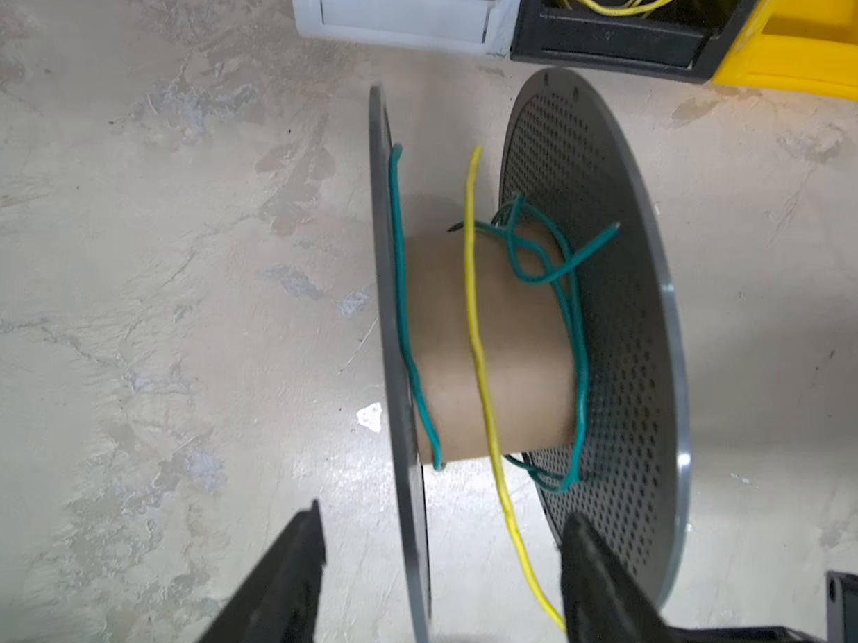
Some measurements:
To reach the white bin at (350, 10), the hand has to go left.
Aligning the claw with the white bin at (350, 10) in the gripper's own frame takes 1.8 inches to the left and 3.7 inches up.
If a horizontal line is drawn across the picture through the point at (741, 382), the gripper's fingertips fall below it.
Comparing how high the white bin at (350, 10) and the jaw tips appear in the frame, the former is higher.
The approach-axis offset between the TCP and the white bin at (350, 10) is 8.9 inches.
